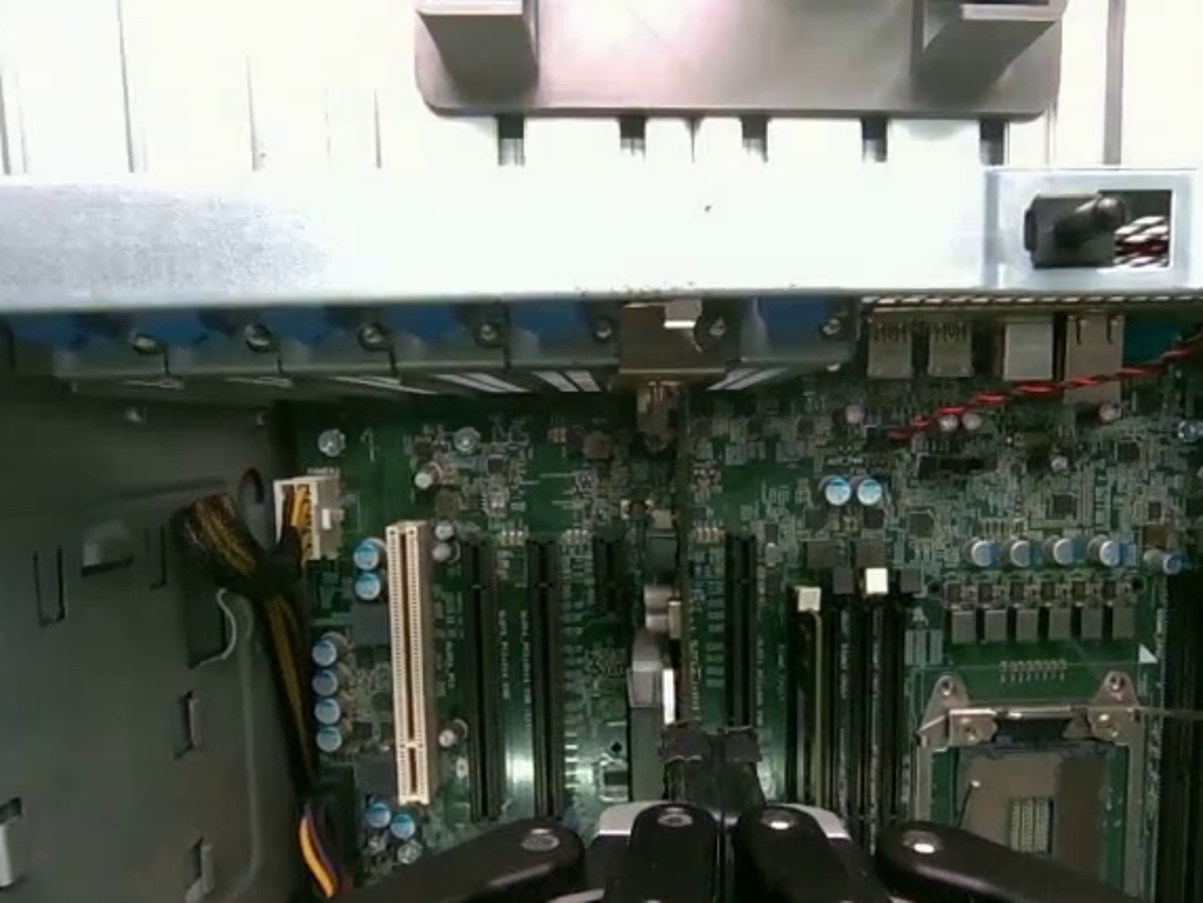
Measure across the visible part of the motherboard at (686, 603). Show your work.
Actual size ≈ 27.4 cm
Opposite edges: (310, 603), (1168, 603)
Size in pixels = 1168 − 310 = 858 px
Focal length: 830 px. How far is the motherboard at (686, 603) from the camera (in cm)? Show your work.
Depth = focal length × actual size ÷ size in pixels = 830 × 27.4 ÷ 858 = 26.5 cm
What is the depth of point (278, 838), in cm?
25.0
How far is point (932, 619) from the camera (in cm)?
26.4
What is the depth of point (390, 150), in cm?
26.6
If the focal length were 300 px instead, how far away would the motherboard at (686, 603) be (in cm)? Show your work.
Depth = focal length × actual size ÷ size in pixels = 300 × 27.4 ÷ 858 = 9.6 cm
